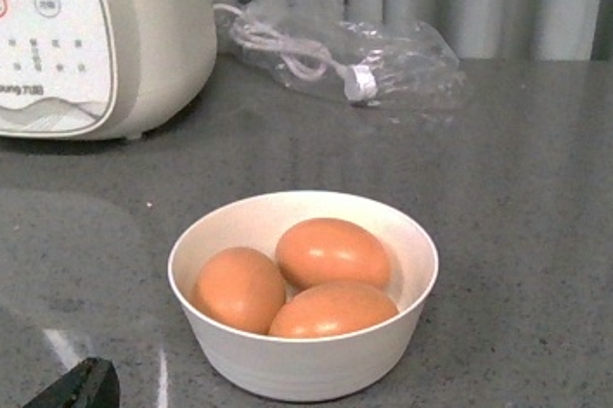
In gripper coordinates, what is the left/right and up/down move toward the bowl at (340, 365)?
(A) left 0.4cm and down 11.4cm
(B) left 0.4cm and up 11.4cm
A
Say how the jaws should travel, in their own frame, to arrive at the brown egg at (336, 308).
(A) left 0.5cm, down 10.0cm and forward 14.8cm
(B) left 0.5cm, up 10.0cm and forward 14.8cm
A
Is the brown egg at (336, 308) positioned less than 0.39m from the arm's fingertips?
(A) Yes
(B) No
A
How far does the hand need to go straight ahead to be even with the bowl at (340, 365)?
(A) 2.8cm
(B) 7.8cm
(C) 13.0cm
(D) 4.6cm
C
